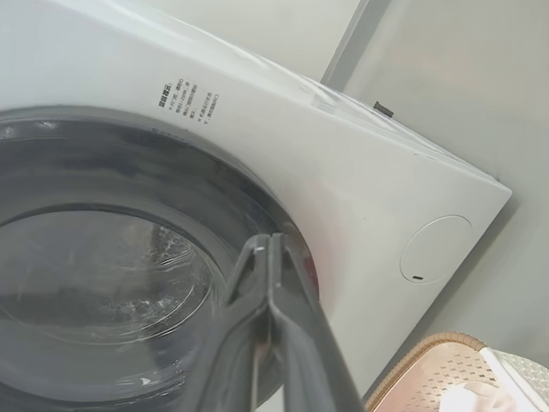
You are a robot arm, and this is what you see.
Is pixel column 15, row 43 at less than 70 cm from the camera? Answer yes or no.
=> yes
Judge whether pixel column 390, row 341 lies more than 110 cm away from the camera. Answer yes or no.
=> no
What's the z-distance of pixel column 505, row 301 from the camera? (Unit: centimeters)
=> approximately 50.6 cm
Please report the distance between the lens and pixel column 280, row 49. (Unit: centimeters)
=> approximately 97.2 cm
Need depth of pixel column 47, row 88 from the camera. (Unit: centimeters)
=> approximately 33.7 cm
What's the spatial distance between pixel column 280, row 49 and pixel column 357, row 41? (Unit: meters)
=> approximately 0.220 m
